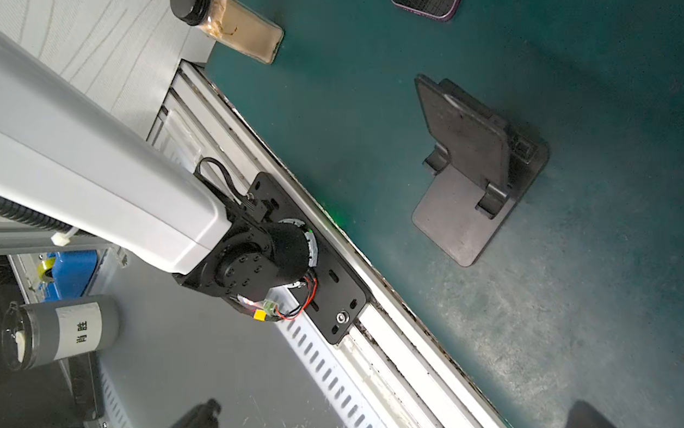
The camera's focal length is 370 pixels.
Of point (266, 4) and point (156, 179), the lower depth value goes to point (156, 179).
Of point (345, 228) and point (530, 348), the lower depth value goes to point (530, 348).
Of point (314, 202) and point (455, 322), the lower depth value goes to point (455, 322).
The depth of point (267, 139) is 46 cm.
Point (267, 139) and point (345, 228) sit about 15 cm from each other.
